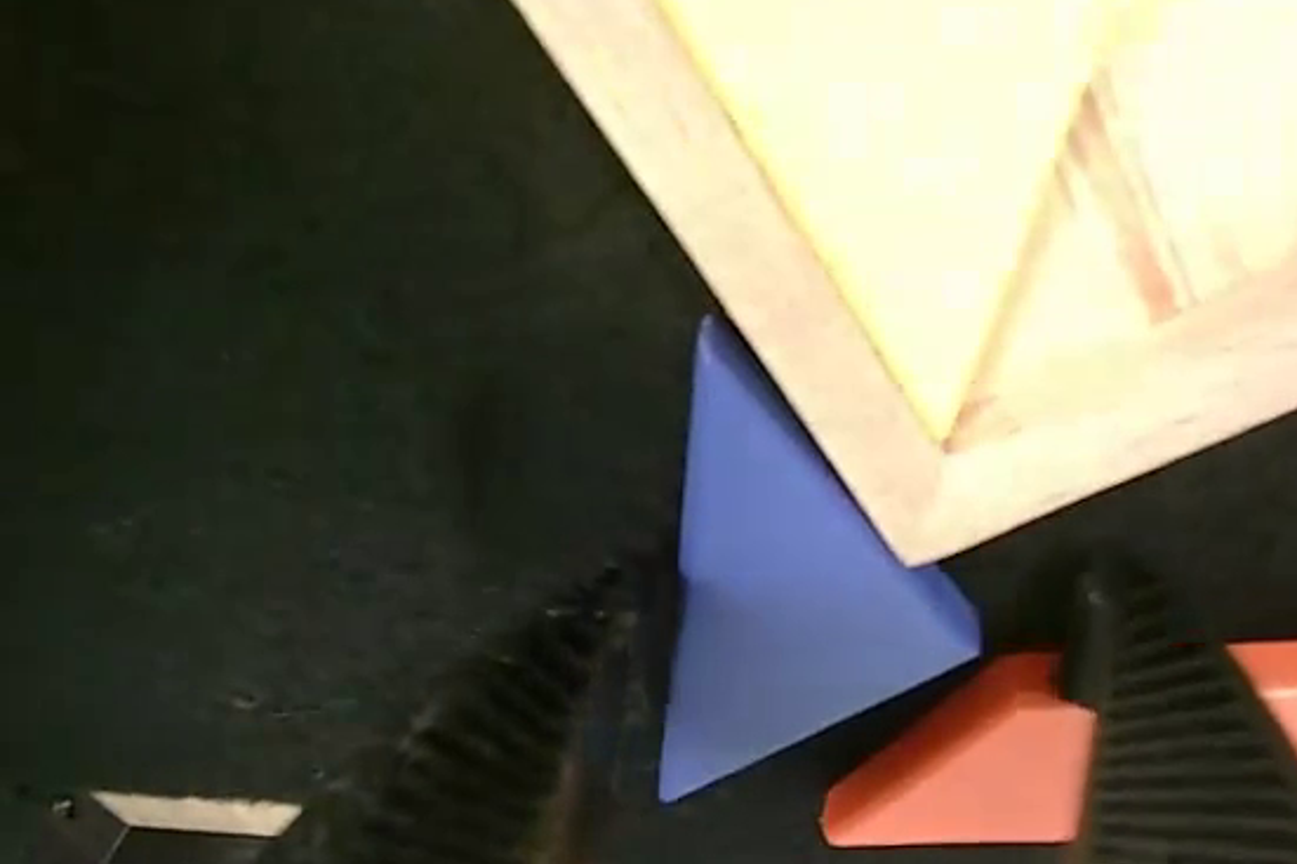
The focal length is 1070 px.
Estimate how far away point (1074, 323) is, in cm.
10.2
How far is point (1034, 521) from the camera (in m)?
0.115
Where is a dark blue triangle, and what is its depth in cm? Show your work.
Pixel: (792, 580)
Endpoints: (680, 558), (954, 582)
Size in the image = √((954 − 680)² + (582 − 558)²) = 275 px
Real size ≈ 3.1 cm
Depth = focal length × real size / size in the image = 1070 × 3.1 / 275 = 12.1 cm
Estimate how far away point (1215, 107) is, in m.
0.092
